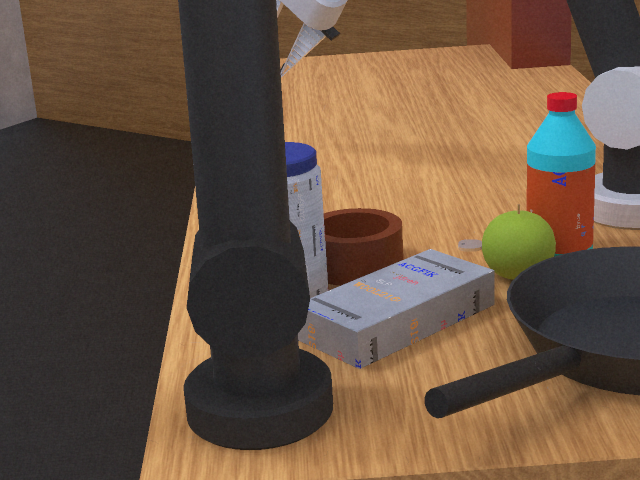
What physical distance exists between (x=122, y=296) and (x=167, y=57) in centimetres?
156.2

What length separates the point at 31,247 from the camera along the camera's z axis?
351.4 centimetres

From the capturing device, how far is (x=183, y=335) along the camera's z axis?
1096 millimetres

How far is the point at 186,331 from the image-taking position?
1.103 metres

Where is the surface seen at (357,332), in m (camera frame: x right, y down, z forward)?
(0.033, 0.081, 0.996)

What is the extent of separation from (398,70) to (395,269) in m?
1.007

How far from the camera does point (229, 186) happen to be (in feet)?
2.755

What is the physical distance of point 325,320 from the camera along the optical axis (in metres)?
1.027

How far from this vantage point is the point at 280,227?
2.844 ft

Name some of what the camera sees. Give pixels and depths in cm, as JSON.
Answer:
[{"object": "key", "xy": [470, 245], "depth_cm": 125.4}, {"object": "bottle", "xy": [563, 175], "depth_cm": 115.6}]

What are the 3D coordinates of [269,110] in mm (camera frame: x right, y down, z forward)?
(-37, -94, 831)

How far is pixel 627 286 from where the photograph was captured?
110.9 cm

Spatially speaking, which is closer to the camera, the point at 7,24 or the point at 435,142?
the point at 435,142

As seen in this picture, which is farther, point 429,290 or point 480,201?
point 480,201

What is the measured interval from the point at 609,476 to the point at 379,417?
186 millimetres

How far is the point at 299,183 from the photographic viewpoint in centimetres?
108.6

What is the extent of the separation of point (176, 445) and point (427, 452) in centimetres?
19.9

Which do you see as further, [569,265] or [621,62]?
[621,62]
